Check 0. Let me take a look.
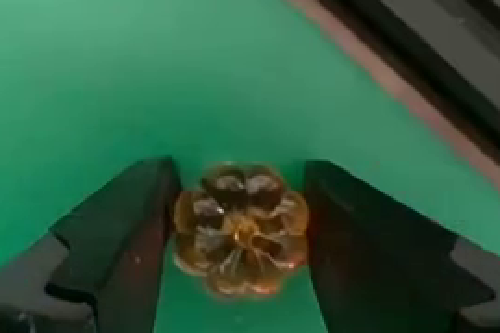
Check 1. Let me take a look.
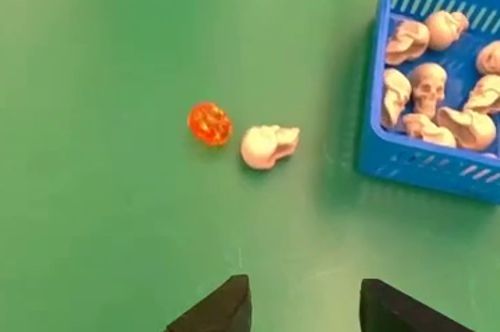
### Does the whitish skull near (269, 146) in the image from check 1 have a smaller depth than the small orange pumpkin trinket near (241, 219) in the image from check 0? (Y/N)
N

